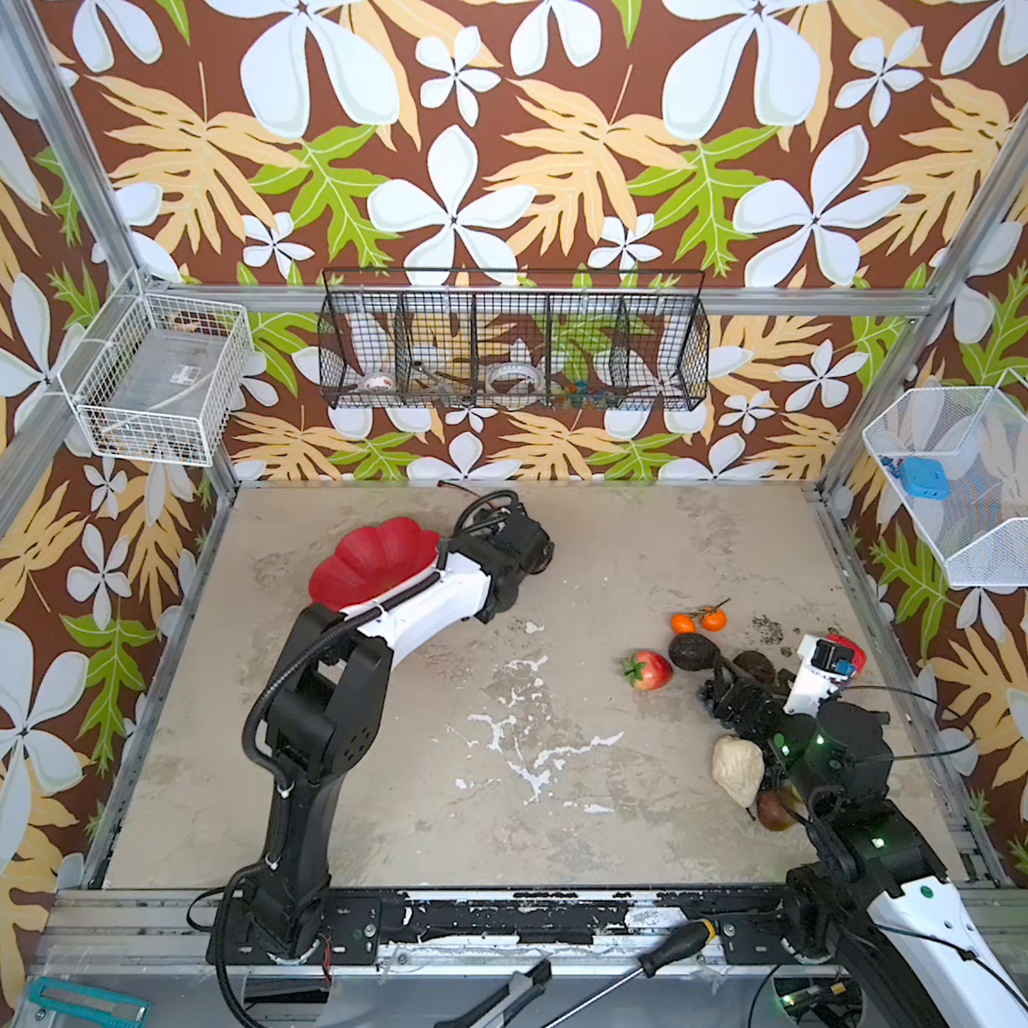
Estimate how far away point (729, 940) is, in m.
0.747
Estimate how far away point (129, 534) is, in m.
0.944
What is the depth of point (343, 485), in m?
1.269
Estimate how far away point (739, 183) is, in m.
0.830
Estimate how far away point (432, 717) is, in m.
0.932
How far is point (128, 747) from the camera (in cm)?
94.4
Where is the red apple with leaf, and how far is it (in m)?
(646, 671), 0.931 m
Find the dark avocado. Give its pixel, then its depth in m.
(692, 652), 0.943 m
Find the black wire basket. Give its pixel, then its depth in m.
(570, 341), 0.993 m
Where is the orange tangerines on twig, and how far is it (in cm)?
(713, 618), 101.2 cm
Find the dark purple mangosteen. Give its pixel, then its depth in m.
(755, 662), 0.932 m
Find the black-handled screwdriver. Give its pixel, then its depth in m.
(677, 948), 0.730 m
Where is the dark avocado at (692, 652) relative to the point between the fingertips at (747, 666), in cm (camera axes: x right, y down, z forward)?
-2.7, 0.4, 13.9
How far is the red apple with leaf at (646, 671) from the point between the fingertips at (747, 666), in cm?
16.4
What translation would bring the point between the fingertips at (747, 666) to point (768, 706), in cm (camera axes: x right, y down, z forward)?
-2.0, 2.3, -10.8
